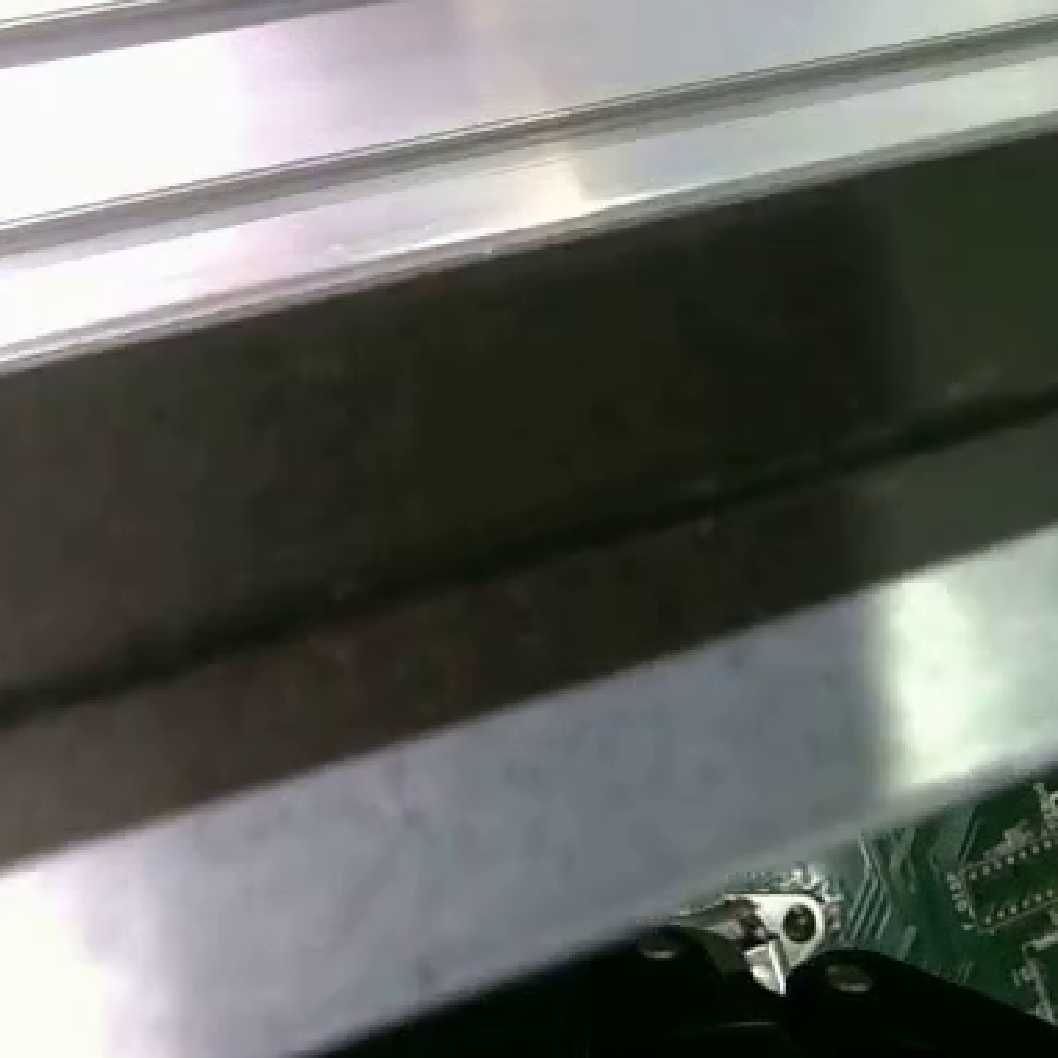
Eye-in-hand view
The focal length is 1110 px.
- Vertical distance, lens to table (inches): 8.0
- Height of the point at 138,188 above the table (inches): 0.0
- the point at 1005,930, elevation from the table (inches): 1.1
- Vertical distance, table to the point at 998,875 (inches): 1.1
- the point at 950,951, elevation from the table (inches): 1.1
